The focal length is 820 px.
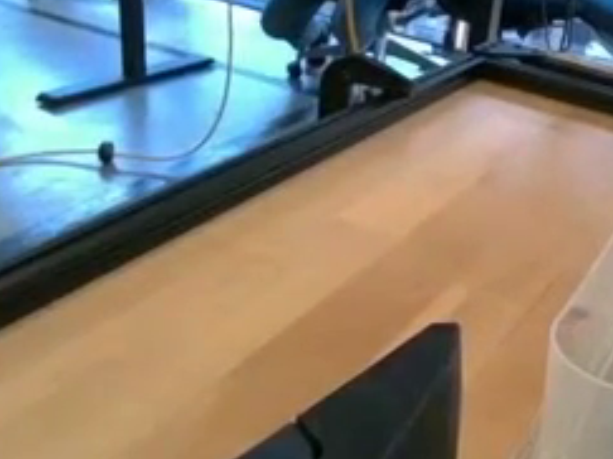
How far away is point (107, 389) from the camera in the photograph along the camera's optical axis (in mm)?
369

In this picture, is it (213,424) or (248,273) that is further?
(248,273)

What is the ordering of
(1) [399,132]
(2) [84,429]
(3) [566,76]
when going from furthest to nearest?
(3) [566,76]
(1) [399,132]
(2) [84,429]

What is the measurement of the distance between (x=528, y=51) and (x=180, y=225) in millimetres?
487

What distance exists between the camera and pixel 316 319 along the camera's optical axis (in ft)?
1.371

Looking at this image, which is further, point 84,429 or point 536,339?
point 536,339

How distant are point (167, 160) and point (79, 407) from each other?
2388mm

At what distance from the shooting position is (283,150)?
0.568 m

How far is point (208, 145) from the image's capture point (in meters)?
2.828

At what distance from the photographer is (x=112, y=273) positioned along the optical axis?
450mm

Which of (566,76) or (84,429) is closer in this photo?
(84,429)

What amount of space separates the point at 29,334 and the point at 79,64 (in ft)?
10.469

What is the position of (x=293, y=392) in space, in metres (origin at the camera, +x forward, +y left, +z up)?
(0.368, 0.004, -0.071)

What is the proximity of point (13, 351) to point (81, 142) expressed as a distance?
8.135 feet

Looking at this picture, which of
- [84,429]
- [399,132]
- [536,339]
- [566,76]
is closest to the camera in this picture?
[84,429]

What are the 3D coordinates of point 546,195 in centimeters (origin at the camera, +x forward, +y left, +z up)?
(56.6, -17.1, 2.4)

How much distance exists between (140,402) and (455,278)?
183 millimetres

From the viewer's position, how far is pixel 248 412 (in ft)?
1.169

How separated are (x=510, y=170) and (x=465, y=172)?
38 millimetres

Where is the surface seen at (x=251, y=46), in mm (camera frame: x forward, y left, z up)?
(3774, 227, 816)

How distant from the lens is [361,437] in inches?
2.90

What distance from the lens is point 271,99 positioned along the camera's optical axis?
3.230 metres

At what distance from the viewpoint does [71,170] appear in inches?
102.31
